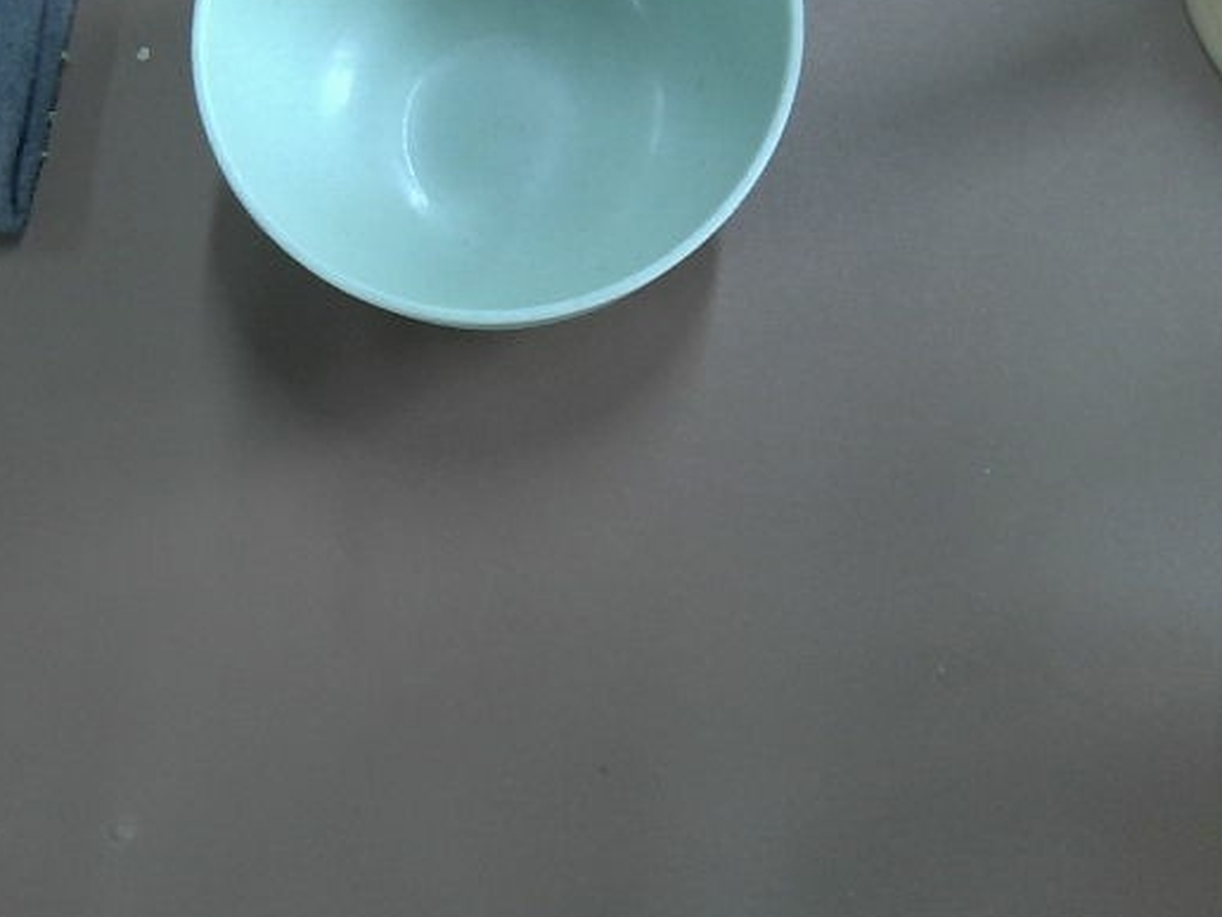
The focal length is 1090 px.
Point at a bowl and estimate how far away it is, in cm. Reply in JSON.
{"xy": [491, 117], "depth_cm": 29.3}
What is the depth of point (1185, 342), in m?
0.276
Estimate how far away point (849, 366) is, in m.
0.282
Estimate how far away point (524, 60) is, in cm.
29.3
